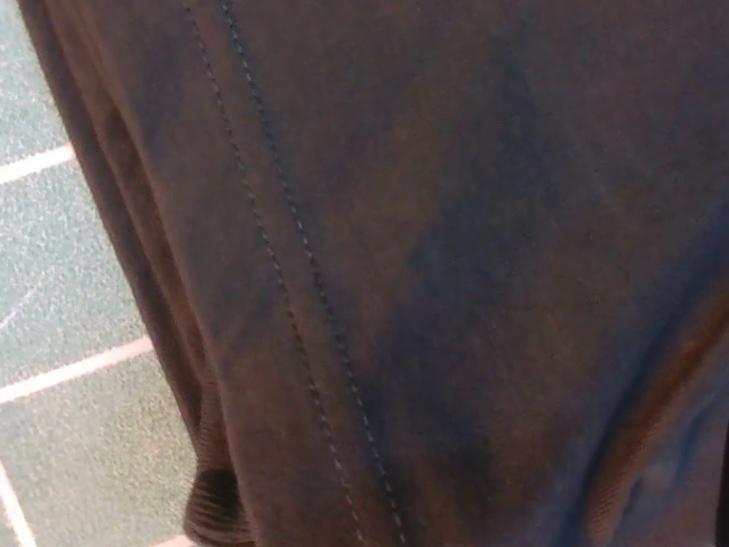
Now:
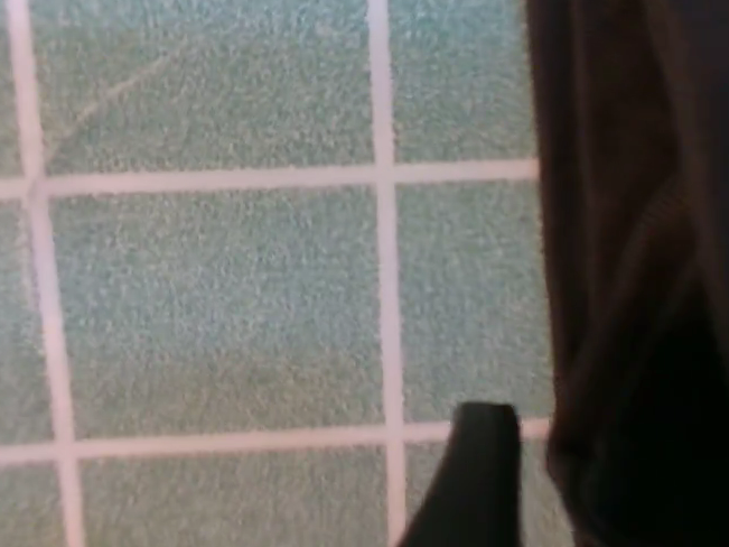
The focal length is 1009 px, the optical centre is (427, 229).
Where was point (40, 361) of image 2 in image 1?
[8, 532]
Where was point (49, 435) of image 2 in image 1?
out of view
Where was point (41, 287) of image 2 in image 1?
out of view
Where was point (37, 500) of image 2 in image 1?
out of view
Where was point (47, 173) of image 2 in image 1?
out of view
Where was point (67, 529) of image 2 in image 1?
out of view
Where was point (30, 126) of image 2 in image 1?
out of view
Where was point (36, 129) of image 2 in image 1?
out of view
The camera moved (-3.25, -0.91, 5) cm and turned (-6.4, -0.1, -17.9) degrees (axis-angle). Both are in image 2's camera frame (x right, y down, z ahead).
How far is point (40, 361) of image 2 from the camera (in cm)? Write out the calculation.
In image 1: (8, 532)
Lens distortion: small
Corrected for the turn = (8, 532) rotated by (6.4, 0.1, 17.9) degrees = (-36, 276)
Shift in y = 276 − 361 = -85 px
Pixels from centre = 276 − 229 = 47 px
Depth = (focal length × move down − pixels from centre × move ahead) / shift = (1009 × (-0.91) − 47 × 5) / (-85) = (-918.19 − 235) / (-85) = -1153.19 / (-85) = 13.6 cm
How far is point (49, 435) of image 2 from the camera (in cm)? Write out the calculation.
In image 1: out of view, so can't triangulate
Estimated depth ≈ 13.6 cm
